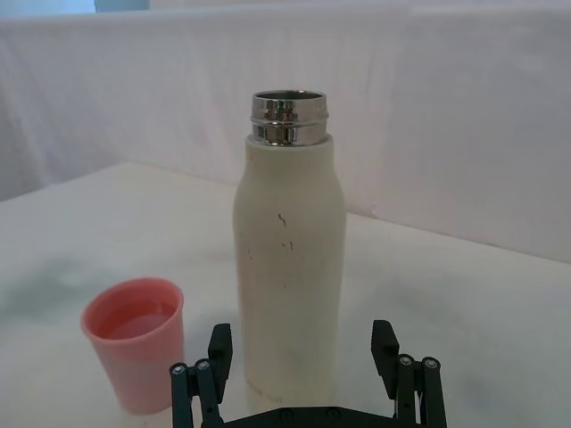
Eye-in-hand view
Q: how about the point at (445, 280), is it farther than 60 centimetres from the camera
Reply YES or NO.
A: NO
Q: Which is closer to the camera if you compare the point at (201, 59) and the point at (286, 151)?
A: the point at (286, 151)
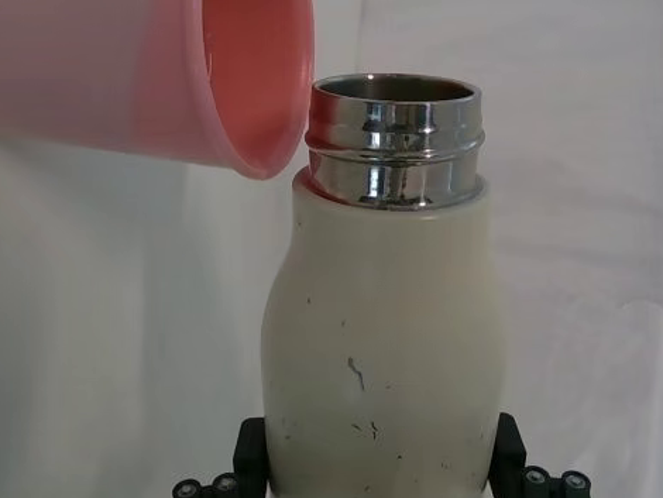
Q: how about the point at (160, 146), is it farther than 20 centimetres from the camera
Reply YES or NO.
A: NO
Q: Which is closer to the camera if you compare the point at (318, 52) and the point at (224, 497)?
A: the point at (224, 497)
